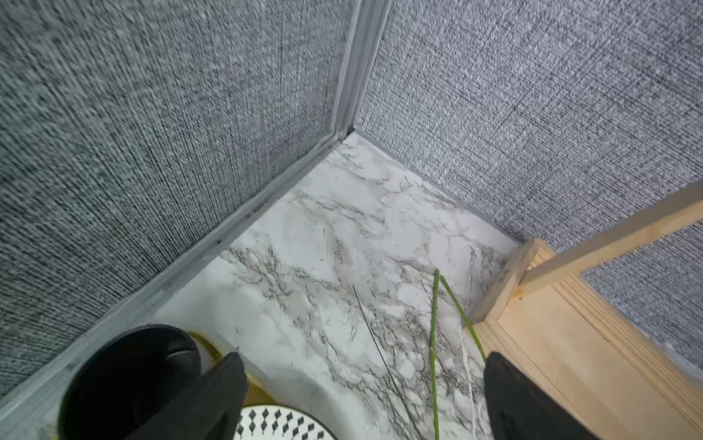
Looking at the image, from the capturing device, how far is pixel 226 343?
11.14 inches

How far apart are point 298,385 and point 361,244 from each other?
201 millimetres

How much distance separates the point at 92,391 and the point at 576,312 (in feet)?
2.178

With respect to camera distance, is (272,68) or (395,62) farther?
(395,62)

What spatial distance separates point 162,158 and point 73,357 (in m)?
0.229

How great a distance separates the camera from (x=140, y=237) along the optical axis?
0.961ft

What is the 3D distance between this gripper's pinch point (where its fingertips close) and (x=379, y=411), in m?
0.255

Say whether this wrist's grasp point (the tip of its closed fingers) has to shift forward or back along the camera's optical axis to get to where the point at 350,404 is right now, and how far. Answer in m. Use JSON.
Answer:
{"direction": "forward", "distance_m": 0.194}

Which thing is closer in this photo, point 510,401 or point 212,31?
point 510,401

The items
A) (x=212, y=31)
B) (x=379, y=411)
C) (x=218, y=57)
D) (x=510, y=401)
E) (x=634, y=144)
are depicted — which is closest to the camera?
(x=510, y=401)

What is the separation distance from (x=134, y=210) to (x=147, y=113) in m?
0.105

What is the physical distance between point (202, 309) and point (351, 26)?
1.543ft

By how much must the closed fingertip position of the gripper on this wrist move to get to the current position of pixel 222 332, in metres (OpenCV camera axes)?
(-0.160, 0.067, 0.192)

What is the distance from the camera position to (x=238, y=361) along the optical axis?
0.091 meters

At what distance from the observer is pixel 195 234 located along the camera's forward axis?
14.53 inches

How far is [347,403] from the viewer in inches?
11.36

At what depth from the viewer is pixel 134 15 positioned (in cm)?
18.5

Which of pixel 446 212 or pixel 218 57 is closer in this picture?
pixel 218 57

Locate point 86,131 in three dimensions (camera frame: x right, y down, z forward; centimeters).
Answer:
(-22.0, -7.1, 19.8)

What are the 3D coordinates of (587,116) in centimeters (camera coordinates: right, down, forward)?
(36.0, -16.0, 38.7)

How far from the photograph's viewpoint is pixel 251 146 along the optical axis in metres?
0.377

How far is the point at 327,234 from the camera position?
1.289ft

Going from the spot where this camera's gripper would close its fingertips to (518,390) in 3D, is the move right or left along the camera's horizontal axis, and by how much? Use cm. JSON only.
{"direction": "right", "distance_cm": 4.8}

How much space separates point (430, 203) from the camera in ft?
1.632

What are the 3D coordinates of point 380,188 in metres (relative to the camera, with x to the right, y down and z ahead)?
(0.042, -0.065, 0.479)

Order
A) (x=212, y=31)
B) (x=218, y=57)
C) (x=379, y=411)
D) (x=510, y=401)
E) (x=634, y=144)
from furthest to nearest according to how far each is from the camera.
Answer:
(x=634, y=144) > (x=379, y=411) > (x=218, y=57) > (x=212, y=31) > (x=510, y=401)

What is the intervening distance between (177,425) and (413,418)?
31.6cm
